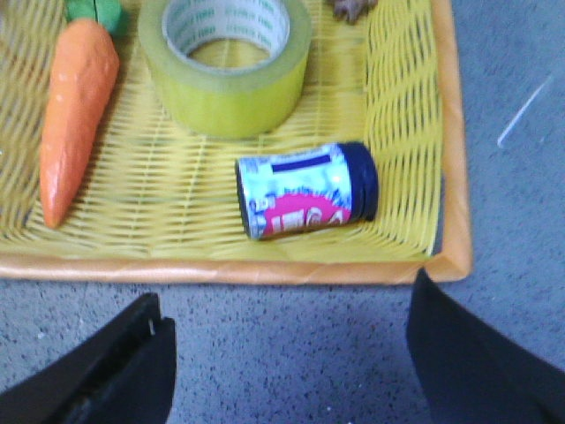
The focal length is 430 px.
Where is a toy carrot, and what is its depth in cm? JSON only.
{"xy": [85, 65], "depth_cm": 28.6}
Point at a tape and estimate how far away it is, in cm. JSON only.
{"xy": [222, 102], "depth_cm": 26.6}
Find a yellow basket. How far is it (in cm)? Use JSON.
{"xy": [154, 216], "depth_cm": 27.8}
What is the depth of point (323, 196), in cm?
24.0
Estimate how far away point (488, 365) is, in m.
0.08
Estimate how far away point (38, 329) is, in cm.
25.4
